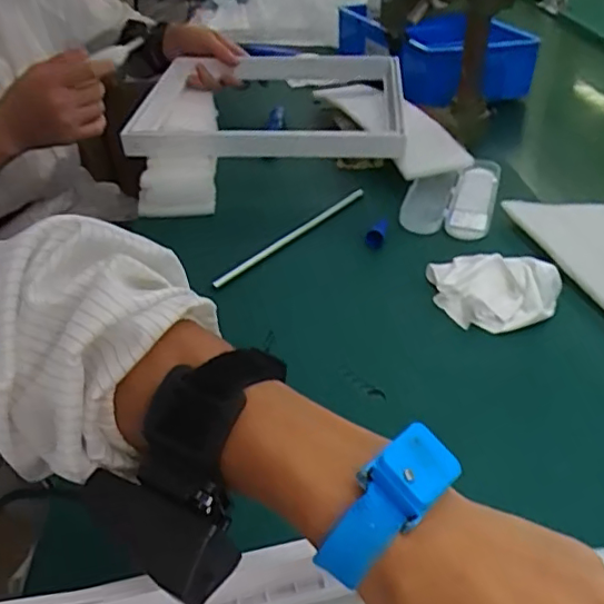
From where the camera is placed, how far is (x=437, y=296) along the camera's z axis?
1.767 feet

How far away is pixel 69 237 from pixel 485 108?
68.6cm

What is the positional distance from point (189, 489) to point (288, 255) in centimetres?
37.8

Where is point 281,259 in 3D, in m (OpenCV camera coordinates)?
(-0.019, -0.041, 0.605)

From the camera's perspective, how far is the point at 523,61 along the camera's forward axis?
0.908 metres

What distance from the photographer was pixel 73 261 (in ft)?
0.896

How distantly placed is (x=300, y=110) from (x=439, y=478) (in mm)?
783

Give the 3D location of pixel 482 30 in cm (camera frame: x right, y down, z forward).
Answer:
(22.1, -33.3, 76.6)

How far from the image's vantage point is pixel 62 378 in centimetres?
23.9

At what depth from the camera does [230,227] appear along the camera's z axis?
669 mm

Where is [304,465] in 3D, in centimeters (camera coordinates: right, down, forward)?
(0.1, 6.3, 23.7)

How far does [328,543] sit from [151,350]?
106mm

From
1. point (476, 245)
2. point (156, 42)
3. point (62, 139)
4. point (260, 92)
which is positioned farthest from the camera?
point (156, 42)

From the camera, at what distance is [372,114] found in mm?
899

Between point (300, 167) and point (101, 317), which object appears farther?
point (300, 167)

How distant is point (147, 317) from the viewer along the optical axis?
262 mm

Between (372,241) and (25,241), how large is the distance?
1.267 ft

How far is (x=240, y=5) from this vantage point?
125.7cm

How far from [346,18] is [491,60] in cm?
37.8

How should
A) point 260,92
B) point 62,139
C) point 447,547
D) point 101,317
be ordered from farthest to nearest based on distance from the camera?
point 260,92, point 62,139, point 101,317, point 447,547

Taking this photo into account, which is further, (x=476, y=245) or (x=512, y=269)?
(x=476, y=245)

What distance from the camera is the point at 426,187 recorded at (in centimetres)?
69.0

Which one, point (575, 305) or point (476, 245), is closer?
point (575, 305)
